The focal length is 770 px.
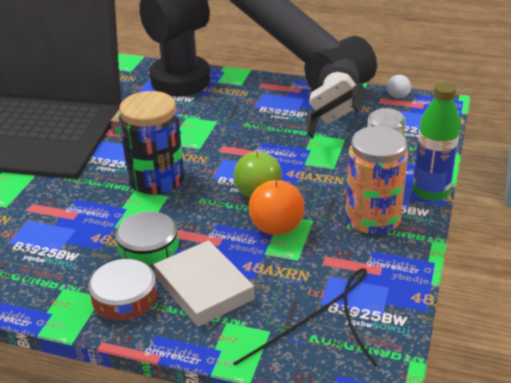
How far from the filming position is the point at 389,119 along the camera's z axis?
110.1 centimetres

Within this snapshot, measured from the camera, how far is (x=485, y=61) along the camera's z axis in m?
3.163

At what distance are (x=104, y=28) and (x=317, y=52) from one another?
369mm

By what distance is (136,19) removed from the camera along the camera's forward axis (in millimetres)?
3578

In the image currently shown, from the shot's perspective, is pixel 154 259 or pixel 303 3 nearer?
pixel 154 259

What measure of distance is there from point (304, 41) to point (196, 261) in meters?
0.485

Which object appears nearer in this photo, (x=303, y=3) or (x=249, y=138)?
(x=249, y=138)

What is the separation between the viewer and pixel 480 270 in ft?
7.054

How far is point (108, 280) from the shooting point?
98.8 cm

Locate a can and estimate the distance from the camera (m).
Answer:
(147,237), 1.056 m

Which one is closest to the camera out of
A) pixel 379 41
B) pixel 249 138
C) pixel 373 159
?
pixel 373 159

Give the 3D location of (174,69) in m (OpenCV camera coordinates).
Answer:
(-0.150, -0.225, 1.431)

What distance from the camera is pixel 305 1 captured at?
12.158ft

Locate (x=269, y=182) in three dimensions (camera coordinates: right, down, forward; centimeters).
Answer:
(2.0, -1.3, 109.5)

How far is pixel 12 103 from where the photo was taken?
4.623ft

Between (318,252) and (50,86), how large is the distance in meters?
0.627

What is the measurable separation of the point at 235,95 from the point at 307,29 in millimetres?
197

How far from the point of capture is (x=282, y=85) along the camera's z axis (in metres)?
1.466
